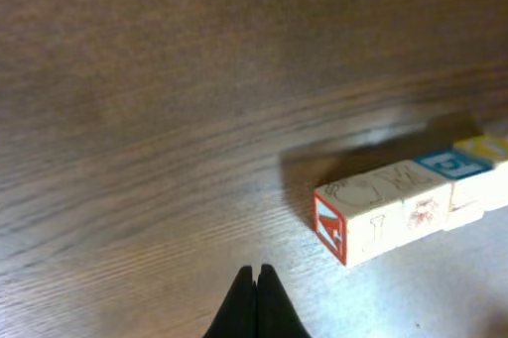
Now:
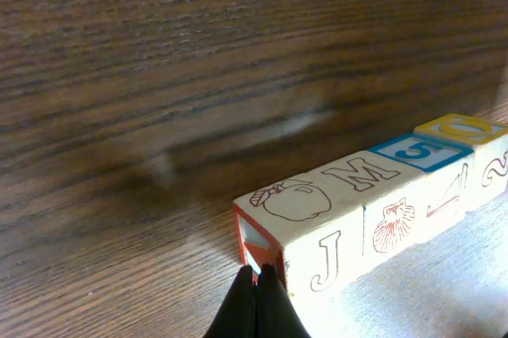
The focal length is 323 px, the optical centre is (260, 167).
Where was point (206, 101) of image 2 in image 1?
[322, 119]
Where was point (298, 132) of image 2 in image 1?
[375, 140]
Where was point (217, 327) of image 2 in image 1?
on the gripper
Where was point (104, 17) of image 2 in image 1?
[277, 73]
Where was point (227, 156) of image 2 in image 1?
[329, 153]
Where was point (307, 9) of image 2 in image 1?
[392, 60]
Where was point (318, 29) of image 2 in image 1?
[399, 73]
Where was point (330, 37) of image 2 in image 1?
[406, 77]
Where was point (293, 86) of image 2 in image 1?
[376, 110]
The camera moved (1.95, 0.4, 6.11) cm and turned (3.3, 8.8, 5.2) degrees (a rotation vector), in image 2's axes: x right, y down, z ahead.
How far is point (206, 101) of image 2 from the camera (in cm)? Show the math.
In image 1: (322, 119)
Lens distortion: small
Corrected for the turn = (322, 119) rotated by (-3.3, -8.8, -5.2) degrees = (268, 135)
Parallax in x = 268 - 206 = 62 px
Pixels from centre = 268 - 260 = 8 px
Depth = (focal length · move right - pixels from centre · move ahead) / parallax = (323 · 1.95 - 8 · 6.11) / 62 = (629.85 - 48.88) / 62 = 580.97 / 62 = 9.4 cm
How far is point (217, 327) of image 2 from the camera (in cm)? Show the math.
In image 1: it moves with the camera, so can't triangulate
Depth ≈ 6.1 cm
